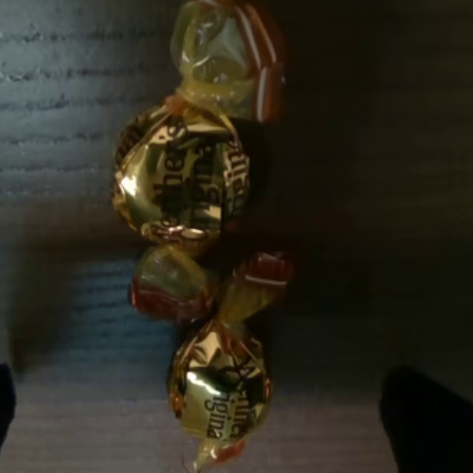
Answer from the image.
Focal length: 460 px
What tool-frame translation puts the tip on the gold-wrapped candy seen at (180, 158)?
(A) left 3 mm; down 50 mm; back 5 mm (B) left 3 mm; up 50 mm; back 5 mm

B

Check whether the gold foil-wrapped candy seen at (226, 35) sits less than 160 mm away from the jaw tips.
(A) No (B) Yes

B

